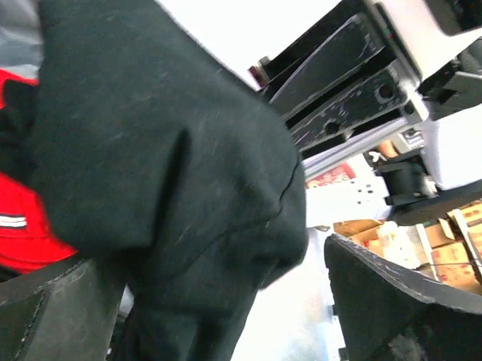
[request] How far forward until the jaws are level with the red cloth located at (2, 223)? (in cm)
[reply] about 11.6 cm
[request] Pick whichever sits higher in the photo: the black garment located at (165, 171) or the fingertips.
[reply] the black garment located at (165, 171)
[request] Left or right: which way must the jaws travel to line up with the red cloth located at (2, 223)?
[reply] left
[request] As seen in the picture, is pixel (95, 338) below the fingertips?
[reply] yes
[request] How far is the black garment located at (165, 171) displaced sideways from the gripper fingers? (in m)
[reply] 0.018 m left
